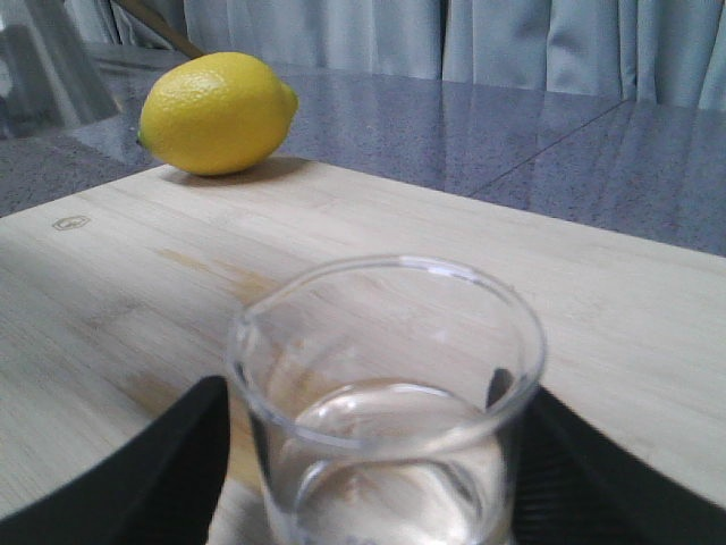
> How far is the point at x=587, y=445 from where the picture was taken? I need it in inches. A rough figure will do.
3 in.
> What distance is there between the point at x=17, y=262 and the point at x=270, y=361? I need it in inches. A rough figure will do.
5 in.
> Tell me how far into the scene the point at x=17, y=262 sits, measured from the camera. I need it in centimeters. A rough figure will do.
24 cm.
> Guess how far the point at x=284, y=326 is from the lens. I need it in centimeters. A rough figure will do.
19 cm.
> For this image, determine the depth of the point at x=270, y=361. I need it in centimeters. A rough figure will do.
18 cm.
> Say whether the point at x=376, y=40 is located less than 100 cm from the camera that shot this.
Yes.
